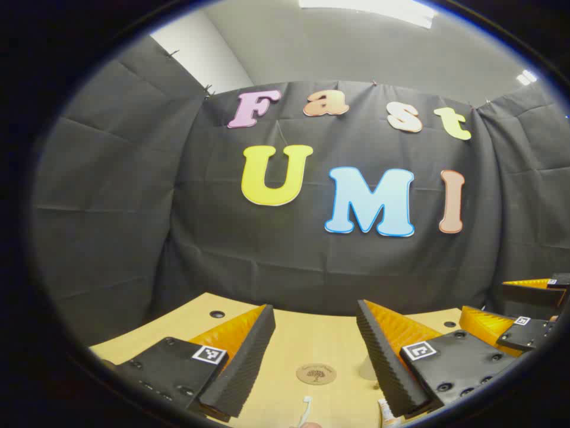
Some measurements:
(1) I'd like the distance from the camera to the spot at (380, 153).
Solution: 79.2 cm
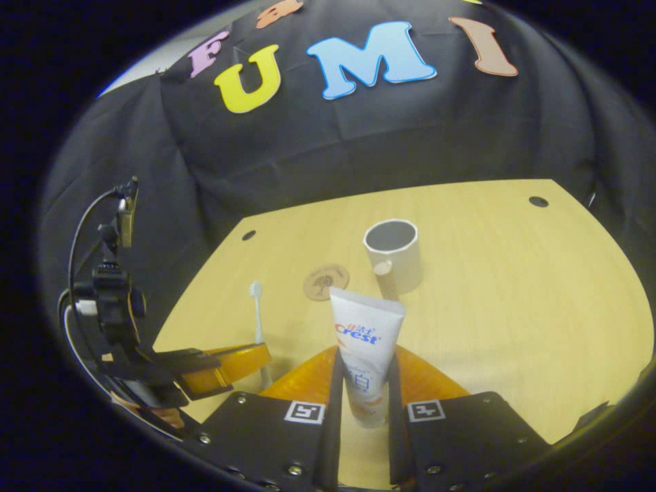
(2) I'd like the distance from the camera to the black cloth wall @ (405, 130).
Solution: 54.6 cm
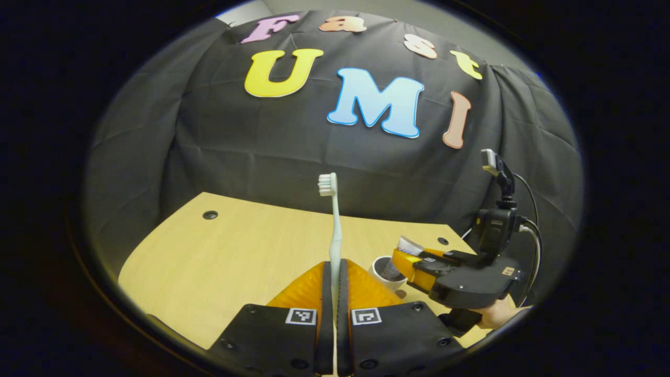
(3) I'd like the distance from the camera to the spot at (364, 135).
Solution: 67.9 cm
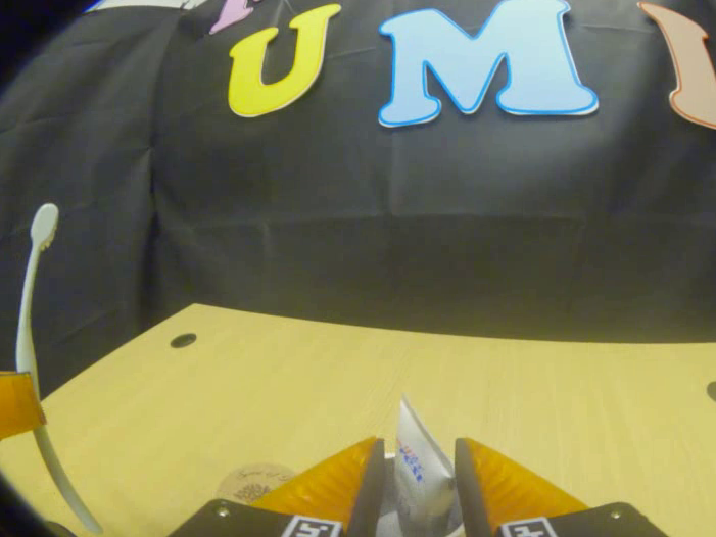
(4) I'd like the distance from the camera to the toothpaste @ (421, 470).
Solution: 9.9 cm
